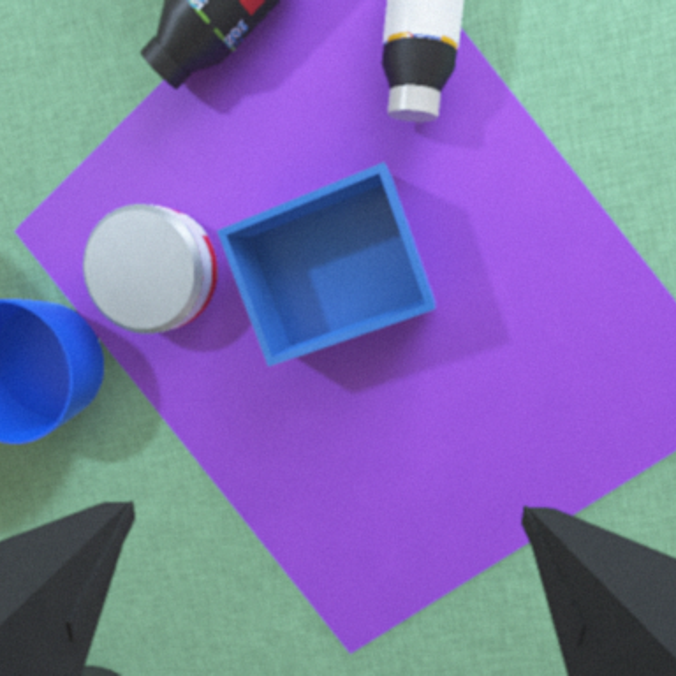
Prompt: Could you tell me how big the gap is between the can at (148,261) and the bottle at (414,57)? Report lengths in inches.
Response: 5.6

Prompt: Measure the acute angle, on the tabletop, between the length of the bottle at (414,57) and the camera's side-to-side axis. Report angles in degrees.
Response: 84

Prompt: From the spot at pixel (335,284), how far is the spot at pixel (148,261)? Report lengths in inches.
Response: 4.8

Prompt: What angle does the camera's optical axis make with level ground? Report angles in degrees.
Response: 77

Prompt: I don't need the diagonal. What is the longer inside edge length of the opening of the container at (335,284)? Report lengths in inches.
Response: 3.9

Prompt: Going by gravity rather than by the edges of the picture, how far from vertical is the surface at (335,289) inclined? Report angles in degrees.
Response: 90

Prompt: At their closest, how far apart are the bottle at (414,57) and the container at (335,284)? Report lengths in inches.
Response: 1.3

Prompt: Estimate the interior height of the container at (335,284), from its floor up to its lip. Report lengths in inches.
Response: 1.7

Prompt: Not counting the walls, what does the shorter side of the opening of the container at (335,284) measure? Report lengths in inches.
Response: 3.1

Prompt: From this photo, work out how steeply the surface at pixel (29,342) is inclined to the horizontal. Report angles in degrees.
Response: 0

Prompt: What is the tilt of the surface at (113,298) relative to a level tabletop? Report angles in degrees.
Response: 0

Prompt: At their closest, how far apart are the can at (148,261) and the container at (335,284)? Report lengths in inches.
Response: 0.9

